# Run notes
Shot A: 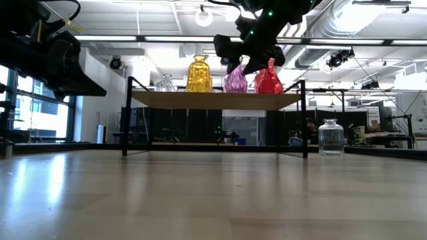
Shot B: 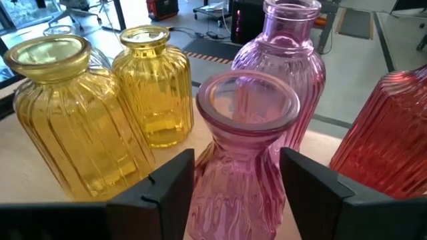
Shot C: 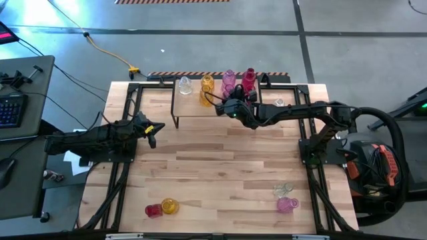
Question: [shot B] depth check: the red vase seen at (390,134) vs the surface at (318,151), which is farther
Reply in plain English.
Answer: Farther: the surface at (318,151)

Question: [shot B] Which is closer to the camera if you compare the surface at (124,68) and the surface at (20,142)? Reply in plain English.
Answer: The surface at (124,68) is closer.

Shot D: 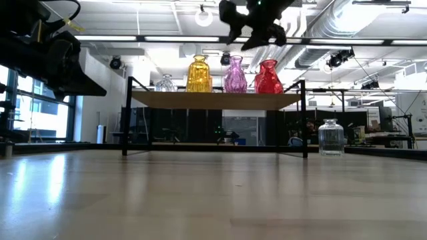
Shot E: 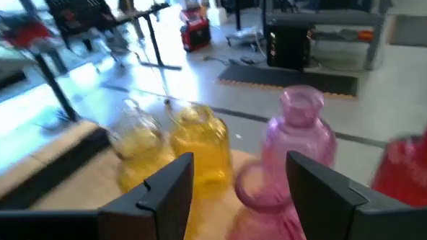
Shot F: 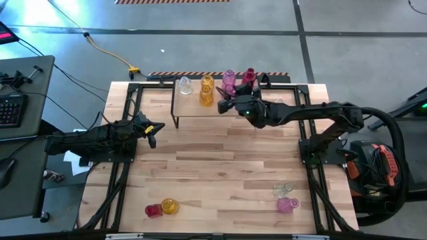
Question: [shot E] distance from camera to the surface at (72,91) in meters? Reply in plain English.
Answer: About 2.995 meters.

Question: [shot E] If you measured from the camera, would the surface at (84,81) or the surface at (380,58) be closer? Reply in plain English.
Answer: The surface at (380,58), I think.

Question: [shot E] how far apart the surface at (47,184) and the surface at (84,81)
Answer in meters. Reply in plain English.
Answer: Straight line: 3.163 meters.

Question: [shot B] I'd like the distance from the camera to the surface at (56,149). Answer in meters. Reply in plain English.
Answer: Roughly 0.116 meters.

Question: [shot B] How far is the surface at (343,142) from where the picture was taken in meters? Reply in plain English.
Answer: I'd say 0.171 meters.

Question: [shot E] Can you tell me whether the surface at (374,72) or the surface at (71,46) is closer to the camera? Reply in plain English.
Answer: The surface at (71,46), I think.

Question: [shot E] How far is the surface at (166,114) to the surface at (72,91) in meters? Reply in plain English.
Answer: Close to 1.537 meters.

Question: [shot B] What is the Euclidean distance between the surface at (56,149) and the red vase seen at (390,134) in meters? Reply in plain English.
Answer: Straight line: 0.191 meters.

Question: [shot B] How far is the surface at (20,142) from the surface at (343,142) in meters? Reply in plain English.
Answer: They're about 0.290 meters apart.

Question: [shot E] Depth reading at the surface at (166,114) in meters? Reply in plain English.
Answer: It's 2.276 meters away.

